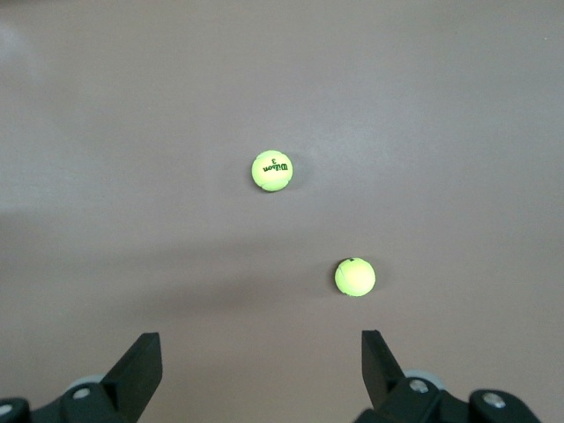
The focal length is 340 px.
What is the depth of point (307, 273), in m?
0.630
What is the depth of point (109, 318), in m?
0.632
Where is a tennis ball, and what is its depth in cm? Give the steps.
Position in the image: (273, 169)
Edges: (252, 170), (292, 170)
Apparent size = 292 - 252 = 40 px
Physical size ≈ 6.5 cm
Depth = focal length * physical size / apparent size = 340 * 6.5 / 40 = 55.2 cm
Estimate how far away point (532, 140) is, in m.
0.612
